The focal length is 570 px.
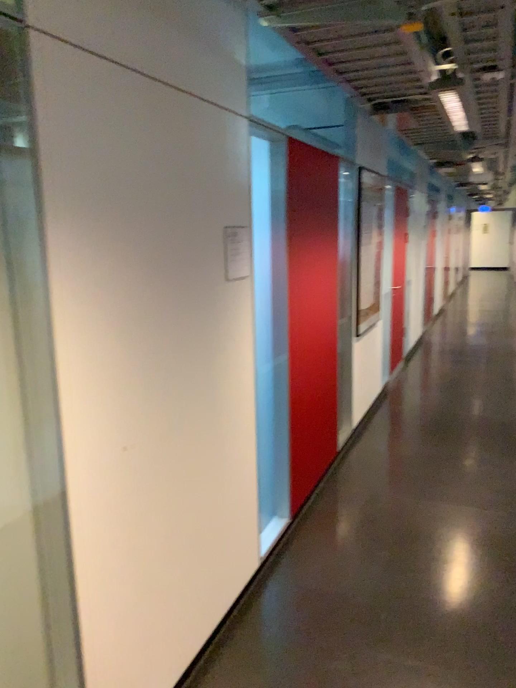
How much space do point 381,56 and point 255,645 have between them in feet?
7.79

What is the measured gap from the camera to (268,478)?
2.83 meters

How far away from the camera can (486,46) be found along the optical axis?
2.08 metres

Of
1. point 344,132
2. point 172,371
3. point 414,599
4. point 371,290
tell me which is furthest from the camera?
point 371,290

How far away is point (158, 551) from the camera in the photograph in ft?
6.19

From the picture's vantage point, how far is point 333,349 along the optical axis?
3.80 m

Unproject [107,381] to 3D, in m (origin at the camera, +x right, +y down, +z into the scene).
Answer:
(-0.42, 0.13, 1.60)

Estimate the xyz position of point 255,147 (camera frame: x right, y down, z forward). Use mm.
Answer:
(-7, -836, 2525)

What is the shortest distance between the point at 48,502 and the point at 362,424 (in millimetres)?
3691

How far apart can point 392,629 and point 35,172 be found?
223 centimetres

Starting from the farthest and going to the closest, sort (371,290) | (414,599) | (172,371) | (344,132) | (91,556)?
(371,290) → (344,132) → (414,599) → (172,371) → (91,556)

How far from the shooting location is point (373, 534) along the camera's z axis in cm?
316

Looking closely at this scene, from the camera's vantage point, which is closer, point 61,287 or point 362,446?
point 61,287

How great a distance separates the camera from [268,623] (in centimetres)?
246

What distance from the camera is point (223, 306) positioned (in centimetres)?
226

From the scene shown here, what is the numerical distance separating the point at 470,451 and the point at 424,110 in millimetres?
2491

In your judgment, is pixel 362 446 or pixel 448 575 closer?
pixel 448 575

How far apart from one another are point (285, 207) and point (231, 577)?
69.3 inches

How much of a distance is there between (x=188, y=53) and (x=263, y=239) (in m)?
0.93

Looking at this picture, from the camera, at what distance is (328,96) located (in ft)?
14.4

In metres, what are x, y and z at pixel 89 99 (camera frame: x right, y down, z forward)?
(-0.43, -0.60, 1.45)

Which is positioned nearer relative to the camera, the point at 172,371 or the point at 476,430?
the point at 172,371

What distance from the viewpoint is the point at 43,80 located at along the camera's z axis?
1.31 metres
